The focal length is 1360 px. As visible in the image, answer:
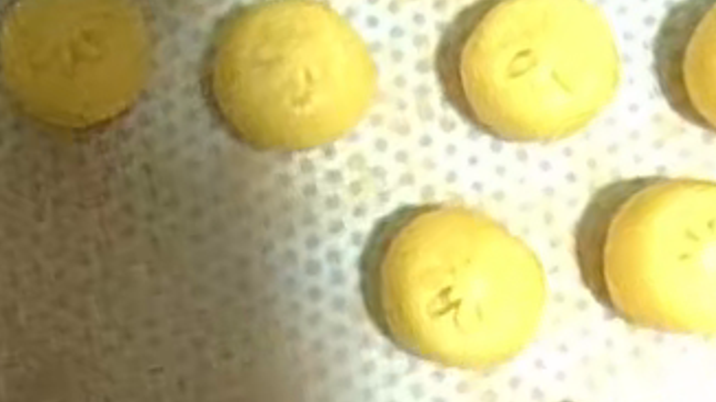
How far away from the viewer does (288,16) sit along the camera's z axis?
251mm

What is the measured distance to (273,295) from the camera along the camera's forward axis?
0.262 m

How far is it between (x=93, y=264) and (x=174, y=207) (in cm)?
1.9

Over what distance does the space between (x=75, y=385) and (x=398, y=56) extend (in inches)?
3.58

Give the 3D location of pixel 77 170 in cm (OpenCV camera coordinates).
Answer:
(-5.5, -0.6, 26.4)

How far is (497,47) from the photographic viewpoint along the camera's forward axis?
25.5 cm

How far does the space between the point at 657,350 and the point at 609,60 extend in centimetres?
5.6

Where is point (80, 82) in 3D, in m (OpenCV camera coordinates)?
(-0.051, -0.022, 0.246)

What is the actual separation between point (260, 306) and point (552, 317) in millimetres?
56

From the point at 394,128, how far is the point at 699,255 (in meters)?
0.062

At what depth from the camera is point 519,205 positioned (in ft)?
0.888

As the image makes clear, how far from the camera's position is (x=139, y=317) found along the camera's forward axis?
0.259 meters

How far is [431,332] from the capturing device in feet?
0.799

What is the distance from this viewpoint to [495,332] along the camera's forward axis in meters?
0.245

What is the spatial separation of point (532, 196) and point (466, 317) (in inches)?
1.50

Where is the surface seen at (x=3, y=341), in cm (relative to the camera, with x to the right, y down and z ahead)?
(-6.9, 2.7, 25.7)

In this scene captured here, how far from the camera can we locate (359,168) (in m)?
0.268

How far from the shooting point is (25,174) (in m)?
0.263
